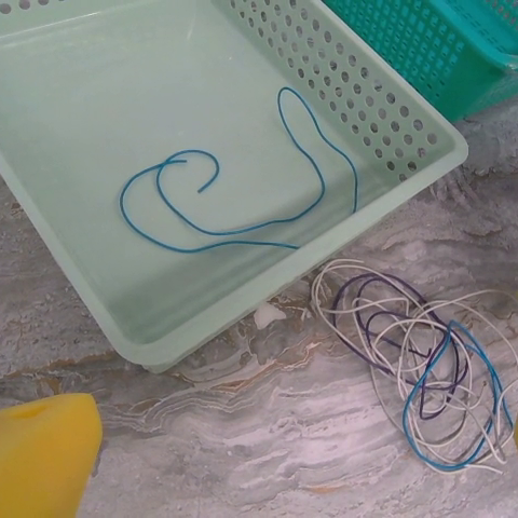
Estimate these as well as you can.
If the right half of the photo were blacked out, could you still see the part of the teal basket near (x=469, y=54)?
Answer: no
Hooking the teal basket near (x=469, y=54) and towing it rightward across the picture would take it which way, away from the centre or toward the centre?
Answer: away from the centre
